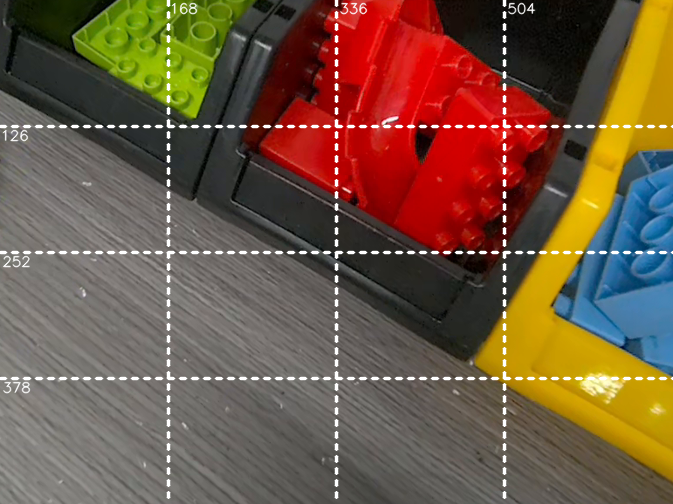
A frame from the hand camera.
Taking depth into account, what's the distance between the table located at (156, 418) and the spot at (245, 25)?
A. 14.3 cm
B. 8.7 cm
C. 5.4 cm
A
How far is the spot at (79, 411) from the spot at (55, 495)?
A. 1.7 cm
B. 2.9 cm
B
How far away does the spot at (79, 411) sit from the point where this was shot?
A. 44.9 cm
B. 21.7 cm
B
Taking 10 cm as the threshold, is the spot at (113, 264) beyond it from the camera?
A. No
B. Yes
B
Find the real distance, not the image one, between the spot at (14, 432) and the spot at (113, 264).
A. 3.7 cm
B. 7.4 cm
B
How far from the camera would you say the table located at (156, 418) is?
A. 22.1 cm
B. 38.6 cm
A
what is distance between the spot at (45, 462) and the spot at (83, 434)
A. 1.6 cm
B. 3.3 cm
A
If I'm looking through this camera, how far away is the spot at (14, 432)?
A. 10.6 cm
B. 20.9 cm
B
